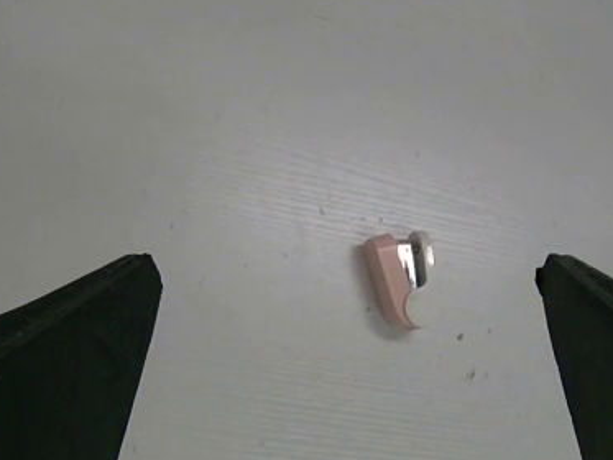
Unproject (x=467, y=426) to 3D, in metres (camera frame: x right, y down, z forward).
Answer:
(0.109, 0.132, 0.430)

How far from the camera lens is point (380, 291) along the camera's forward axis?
421 millimetres

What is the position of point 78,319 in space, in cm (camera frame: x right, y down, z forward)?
(-3.9, 1.5, 11.6)

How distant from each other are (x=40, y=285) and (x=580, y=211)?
1.282 ft

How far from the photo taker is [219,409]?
389 millimetres

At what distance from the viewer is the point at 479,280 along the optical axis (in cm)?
45.7

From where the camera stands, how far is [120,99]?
413 mm

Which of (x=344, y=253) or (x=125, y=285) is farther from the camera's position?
(x=344, y=253)

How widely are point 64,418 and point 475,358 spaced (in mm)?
371

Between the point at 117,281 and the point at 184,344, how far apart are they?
268mm

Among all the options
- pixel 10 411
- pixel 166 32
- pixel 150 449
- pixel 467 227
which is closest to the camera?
pixel 10 411

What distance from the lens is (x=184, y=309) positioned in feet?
1.30

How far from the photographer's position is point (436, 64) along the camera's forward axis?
1.604 feet

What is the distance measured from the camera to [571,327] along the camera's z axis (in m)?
0.13

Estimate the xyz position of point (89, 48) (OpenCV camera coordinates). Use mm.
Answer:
(-136, -115, 415)

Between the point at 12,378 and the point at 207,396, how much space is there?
11.89 inches

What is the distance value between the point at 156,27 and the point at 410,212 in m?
0.21

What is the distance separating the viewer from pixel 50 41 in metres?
0.41

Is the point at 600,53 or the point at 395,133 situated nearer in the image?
the point at 395,133

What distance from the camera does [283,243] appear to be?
42.2 cm

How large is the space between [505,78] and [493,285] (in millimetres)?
172

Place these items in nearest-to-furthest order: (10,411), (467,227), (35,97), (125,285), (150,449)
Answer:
(10,411), (125,285), (150,449), (35,97), (467,227)

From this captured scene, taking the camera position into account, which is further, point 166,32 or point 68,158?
point 166,32
